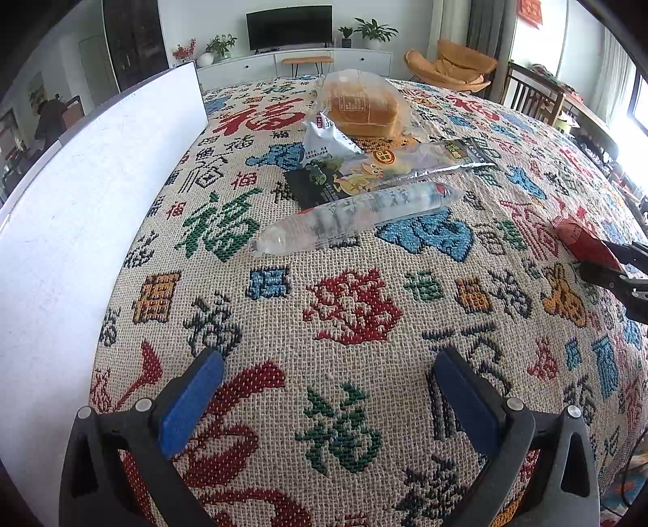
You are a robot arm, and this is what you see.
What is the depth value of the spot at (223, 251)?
It's about 14.7 centimetres away.
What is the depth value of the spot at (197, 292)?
It's about 13.2 centimetres away.
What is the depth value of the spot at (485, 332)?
It's about 11.6 centimetres away.
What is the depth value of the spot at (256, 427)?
It's about 9.4 centimetres away.
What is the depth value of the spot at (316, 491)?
It's about 7.9 centimetres away.
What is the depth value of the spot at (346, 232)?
It's about 14.6 centimetres away.
